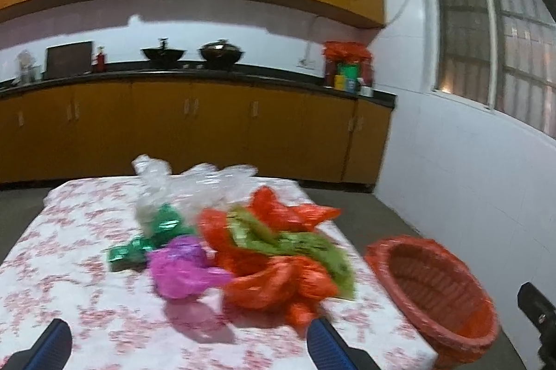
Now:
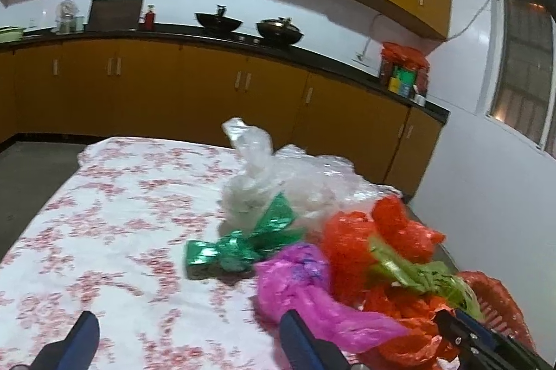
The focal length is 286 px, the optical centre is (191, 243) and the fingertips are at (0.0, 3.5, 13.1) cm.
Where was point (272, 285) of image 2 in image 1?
[156, 265]
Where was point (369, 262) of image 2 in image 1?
[228, 239]
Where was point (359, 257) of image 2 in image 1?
[222, 236]
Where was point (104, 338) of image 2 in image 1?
[55, 310]
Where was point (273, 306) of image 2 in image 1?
[157, 278]
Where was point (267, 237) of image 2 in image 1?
[164, 236]
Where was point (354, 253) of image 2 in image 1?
[218, 234]
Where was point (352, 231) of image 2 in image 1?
[212, 219]
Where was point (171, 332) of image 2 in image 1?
[96, 303]
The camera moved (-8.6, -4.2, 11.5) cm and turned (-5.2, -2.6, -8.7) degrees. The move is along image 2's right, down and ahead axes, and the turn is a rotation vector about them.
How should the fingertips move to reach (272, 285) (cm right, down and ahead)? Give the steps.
In image 1: (156, 265)
Lens distortion: small
Without the rotation = (156, 265) rotated by (5.2, 2.6, 8.7) degrees = (168, 235)
Shift in x = 168 - 272 = -104 px
Pixels from centre = 168 - 191 = -23 px
Depth = (focal length * move right - pixels from centre * move ahead) / shift = (286 * (-8.6) - (-23) * 11.5) / (-104) = (-2459.6 - (-264.5)) / (-104) = -2195.1 / (-104) = 21.1 cm
Right of the camera: about 6.3 cm
Down from the camera: about 3.2 cm
Offset = (right, down, depth) - fingertips = (6.3, 3.2, 21.1) - (0.0, 3.5, 13.1) = (6.3, -0.3, 8.0) cm
Between the fingers? no
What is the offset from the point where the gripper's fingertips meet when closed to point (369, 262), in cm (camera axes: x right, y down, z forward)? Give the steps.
In image 1: (228, 239)
Lens distortion: too large to triangulate
Estimated depth: about 19.7 cm
Right of the camera: about 14.3 cm
Down from the camera: about 1.5 cm
Offset = (right, down, depth) - fingertips = (14.3, 1.5, 19.7) - (0.0, 3.5, 13.1) = (14.3, -2.0, 6.6) cm
Between the fingers? no
